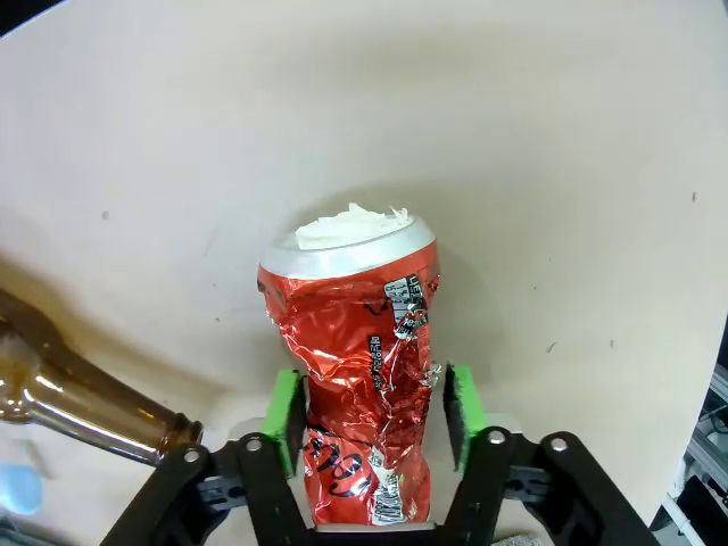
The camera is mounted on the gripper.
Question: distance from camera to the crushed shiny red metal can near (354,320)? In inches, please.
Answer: 4.6 inches

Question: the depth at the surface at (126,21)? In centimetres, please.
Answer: 11.7 centimetres

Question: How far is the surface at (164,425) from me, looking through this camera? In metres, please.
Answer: 0.142 metres

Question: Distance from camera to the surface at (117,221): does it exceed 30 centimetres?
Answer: no

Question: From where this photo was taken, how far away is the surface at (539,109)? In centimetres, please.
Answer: 13.7 centimetres

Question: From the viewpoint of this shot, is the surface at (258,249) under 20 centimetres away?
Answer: yes

